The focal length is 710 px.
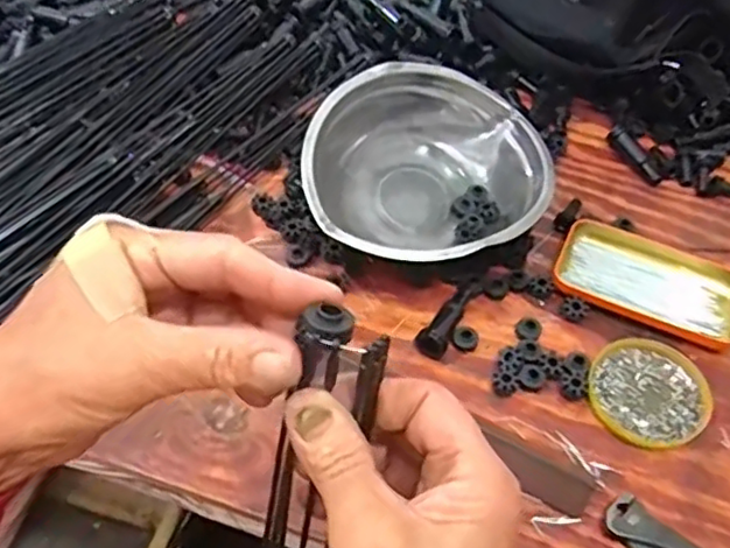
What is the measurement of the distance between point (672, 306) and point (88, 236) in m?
0.464

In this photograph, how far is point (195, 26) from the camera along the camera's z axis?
73.5 centimetres

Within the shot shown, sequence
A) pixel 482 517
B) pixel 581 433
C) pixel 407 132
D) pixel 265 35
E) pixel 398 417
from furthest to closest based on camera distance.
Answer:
pixel 265 35
pixel 407 132
pixel 581 433
pixel 398 417
pixel 482 517

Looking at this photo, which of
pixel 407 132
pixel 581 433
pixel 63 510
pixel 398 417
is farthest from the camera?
pixel 63 510

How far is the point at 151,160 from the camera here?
63.4 centimetres

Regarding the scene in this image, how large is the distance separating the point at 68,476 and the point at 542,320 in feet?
3.382

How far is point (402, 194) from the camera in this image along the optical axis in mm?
634

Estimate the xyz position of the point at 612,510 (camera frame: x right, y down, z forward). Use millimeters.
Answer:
(159, 151, 454)

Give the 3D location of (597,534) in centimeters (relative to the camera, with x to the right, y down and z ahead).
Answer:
(15.0, 16.8, 45.6)

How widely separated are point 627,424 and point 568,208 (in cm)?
21.4

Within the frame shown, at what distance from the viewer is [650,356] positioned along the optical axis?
54.1 centimetres

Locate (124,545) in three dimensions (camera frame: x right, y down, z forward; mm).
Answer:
(-410, 462, 1208)

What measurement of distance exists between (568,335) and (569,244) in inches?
3.32

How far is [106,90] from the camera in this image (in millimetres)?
682

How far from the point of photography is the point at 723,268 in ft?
1.947

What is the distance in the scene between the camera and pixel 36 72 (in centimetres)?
69.1

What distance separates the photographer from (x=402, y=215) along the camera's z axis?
0.621m

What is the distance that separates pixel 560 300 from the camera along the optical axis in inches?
22.37

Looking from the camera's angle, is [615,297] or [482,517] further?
[615,297]

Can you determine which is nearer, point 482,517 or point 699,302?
point 482,517

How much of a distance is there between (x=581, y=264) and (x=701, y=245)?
0.123m

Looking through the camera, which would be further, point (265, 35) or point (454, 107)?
point (265, 35)

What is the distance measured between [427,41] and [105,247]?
0.574 meters
